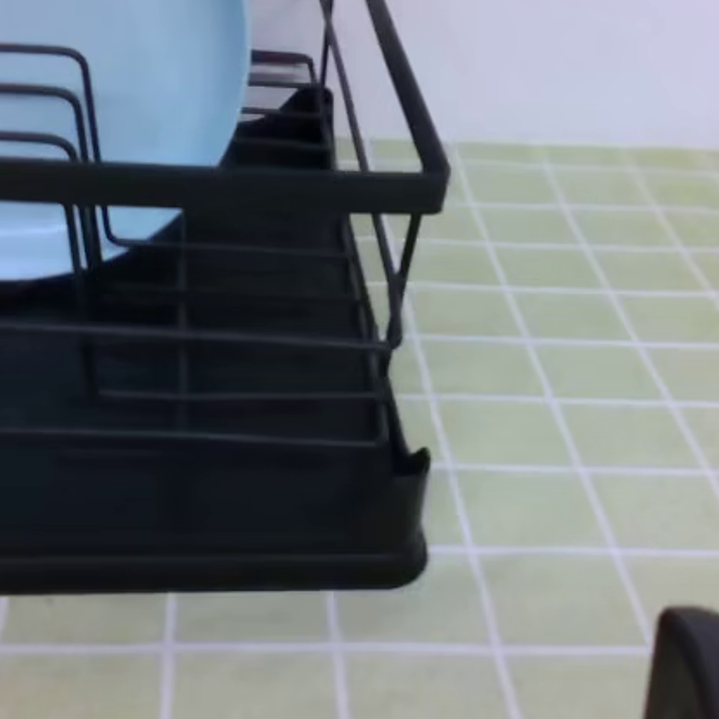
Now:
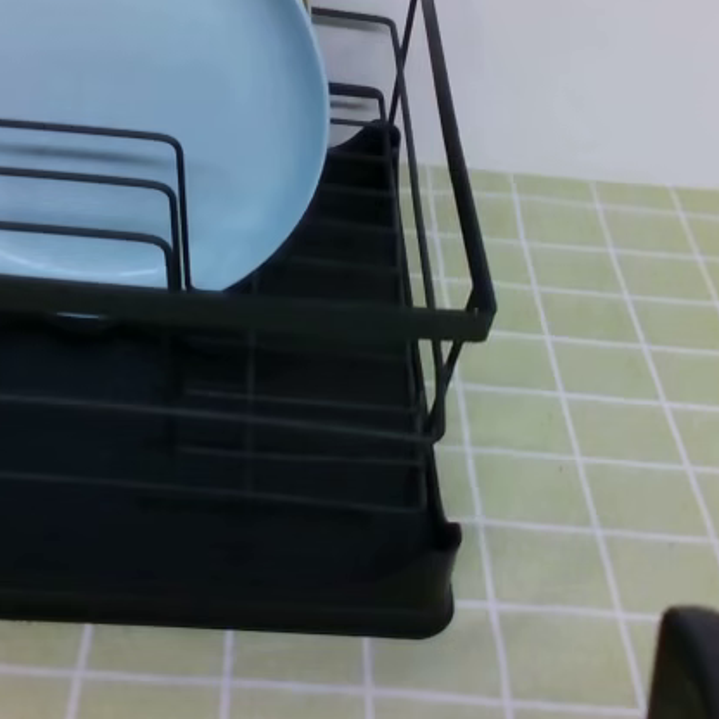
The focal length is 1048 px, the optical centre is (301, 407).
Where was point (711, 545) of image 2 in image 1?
[705, 476]
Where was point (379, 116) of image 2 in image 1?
[309, 80]
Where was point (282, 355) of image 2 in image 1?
[218, 306]
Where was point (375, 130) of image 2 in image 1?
[306, 91]
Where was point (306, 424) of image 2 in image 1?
[248, 368]
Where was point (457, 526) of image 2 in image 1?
[423, 454]
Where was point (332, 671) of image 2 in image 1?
[293, 628]
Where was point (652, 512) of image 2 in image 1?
[637, 447]
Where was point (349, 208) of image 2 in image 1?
[284, 166]
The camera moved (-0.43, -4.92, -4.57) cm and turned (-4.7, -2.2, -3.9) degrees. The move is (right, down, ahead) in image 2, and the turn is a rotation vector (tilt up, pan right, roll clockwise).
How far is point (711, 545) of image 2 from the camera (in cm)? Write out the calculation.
In image 1: (705, 476)
Lens distortion: small
Without the rotation = (705, 476) rotated by (4.7, 2.2, 3.9) degrees = (748, 419)
Parallax in y = 419 - 545 = -126 px
Pixels from centre = 419 - 407 = 12 px
Depth = (focal length * move down - pixels from centre * move ahead) / parallax = (1048 * (-4.92) - 12 * (-4.57)) / (-126) = (-5156.16 - (-54.84)) / (-126) = -5101.32 / (-126) = 40.5 cm
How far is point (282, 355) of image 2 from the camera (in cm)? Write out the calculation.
In image 1: (218, 306)
Lens distortion: small
Without the rotation = (218, 306) rotated by (4.7, 2.2, 3.9) degrees = (268, 215)
Parallax in y = 215 - 355 = -140 px
Pixels from centre = 215 - 407 = -192 px
Depth = (focal length * move down - pixels from centre * move ahead) / parallax = (1048 * (-4.92) - (-192) * (-4.57)) / (-140) = (-5156.16 - 877.44) / (-140) = -6033.6 / (-140) = 43.1 cm
